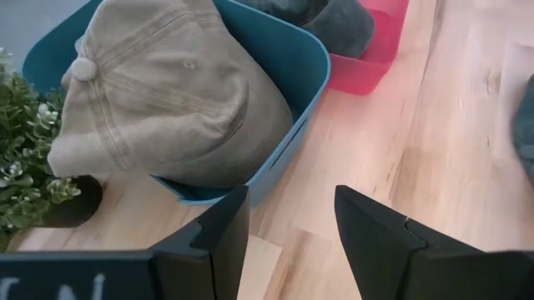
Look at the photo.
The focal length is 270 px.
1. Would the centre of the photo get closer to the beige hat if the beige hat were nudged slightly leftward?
No
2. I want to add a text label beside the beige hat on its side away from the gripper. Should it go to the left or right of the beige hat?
Left
